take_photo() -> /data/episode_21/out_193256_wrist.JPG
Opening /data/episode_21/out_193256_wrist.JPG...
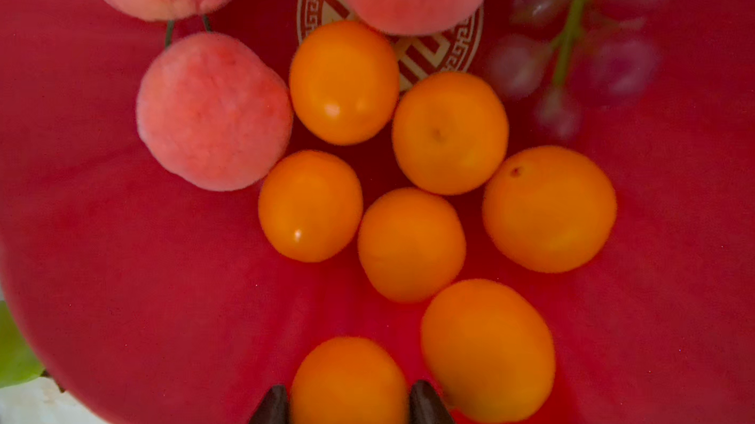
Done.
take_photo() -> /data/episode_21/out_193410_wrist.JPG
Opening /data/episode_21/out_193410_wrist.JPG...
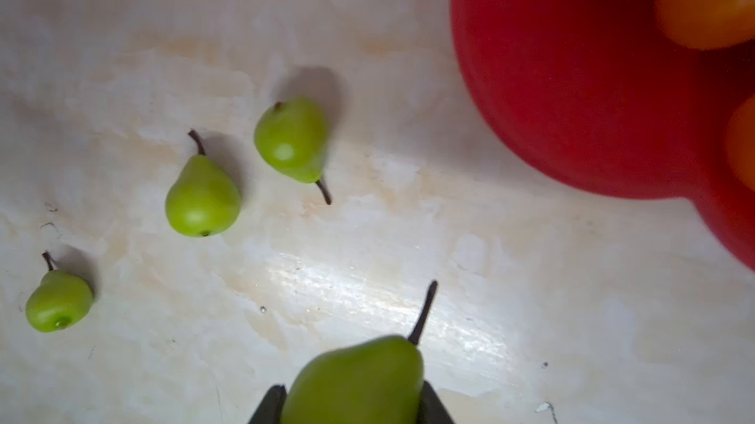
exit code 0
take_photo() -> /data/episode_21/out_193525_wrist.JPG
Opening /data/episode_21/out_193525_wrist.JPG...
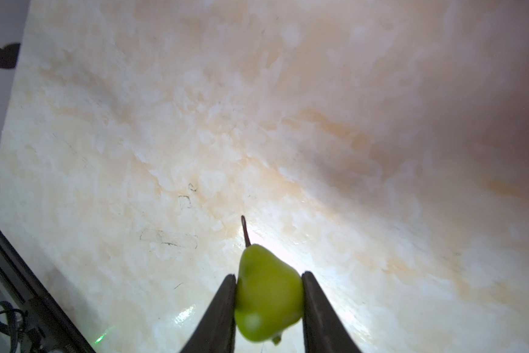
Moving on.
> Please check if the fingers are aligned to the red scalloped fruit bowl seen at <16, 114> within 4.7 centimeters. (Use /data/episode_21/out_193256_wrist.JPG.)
no
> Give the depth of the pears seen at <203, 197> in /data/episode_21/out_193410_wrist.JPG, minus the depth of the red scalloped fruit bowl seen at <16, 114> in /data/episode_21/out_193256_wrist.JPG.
5.9 centimeters
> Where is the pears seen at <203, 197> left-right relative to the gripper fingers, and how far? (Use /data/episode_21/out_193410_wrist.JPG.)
left 6.3 centimeters
